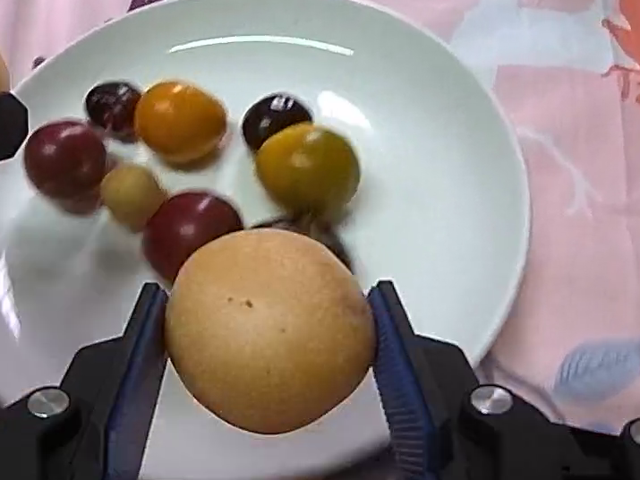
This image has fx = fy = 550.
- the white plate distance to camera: 22.8 cm
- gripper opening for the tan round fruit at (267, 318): 4.1 cm
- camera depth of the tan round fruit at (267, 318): 10.0 cm
